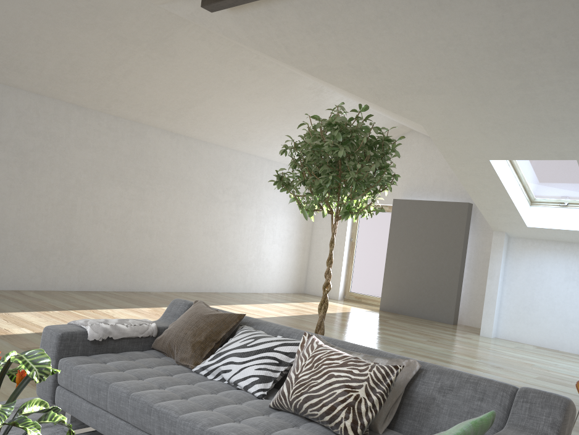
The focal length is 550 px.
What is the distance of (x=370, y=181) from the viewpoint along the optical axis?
311 cm

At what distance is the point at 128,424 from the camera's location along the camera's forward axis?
2.45m

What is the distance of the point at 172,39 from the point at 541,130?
4.66 m

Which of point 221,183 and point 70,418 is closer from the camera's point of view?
point 70,418

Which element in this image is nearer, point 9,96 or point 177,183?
point 9,96

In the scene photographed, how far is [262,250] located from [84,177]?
403 centimetres

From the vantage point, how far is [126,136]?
9.11 meters

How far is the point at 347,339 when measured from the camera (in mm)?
6861

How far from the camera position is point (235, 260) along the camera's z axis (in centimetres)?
1095

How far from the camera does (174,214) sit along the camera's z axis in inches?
388

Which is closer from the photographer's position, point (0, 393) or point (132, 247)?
point (0, 393)

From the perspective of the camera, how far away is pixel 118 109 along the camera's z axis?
28.8 feet

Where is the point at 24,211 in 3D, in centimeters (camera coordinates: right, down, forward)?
(-371, -8, 801)

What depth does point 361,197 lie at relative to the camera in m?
3.10

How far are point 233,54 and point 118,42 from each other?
4.88 feet

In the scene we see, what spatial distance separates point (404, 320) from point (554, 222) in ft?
9.89

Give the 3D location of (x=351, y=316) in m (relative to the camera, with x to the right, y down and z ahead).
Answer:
(1.06, 1.69, 9.23)

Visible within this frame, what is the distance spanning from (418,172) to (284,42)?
5367 millimetres

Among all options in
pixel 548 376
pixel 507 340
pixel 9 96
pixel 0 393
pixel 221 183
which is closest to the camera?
pixel 0 393

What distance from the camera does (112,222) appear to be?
8.98 metres

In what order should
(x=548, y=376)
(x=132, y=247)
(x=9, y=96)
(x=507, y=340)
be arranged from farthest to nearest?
(x=132, y=247), (x=507, y=340), (x=9, y=96), (x=548, y=376)

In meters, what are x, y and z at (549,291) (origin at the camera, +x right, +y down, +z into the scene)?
(4.01, 1.13, 8.15)

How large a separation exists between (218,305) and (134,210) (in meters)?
2.14
